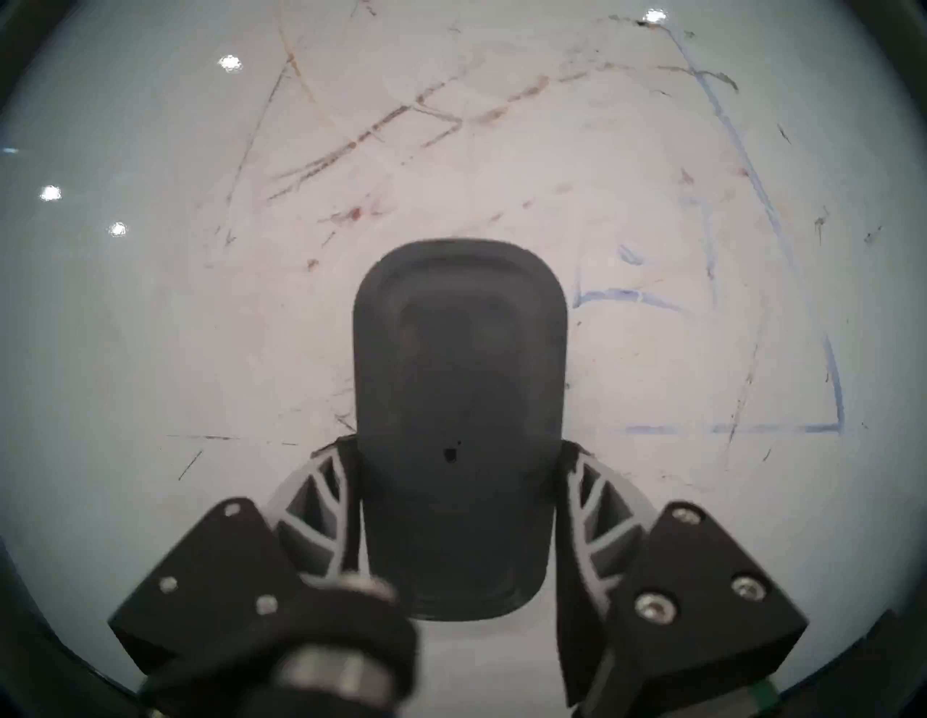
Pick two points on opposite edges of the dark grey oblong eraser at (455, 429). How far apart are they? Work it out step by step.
Physical size ~ 5.9 cm
Edges: (357, 429), (561, 429)
Size in pixels = 561 - 357 = 204 px
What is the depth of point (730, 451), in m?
0.139
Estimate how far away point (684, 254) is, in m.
0.127
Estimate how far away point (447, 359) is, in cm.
9.2
